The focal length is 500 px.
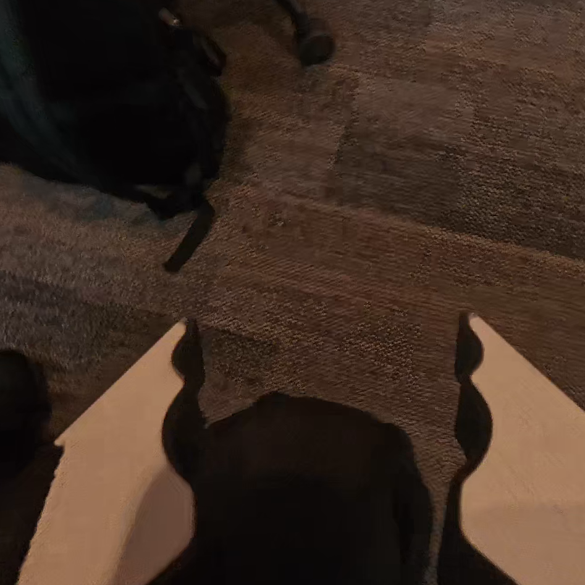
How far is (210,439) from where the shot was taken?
0.23 metres

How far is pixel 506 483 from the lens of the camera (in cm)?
7.5

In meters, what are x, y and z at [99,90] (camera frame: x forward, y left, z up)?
(0.692, 0.234, 0.241)

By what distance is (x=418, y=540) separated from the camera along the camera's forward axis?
0.27m

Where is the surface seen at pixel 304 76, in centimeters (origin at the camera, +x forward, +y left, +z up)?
(95.0, -3.0, 36.8)

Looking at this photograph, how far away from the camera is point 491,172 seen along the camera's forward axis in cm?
83.6

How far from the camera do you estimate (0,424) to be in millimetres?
770

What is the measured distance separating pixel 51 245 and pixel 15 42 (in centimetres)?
39.9

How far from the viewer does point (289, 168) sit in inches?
35.21

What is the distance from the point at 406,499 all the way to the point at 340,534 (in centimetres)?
5.9

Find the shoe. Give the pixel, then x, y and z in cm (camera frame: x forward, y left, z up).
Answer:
(4, 386), at (80.4, 44.3, -15.5)

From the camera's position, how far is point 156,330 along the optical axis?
83.3 cm

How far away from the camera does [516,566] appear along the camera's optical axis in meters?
0.06
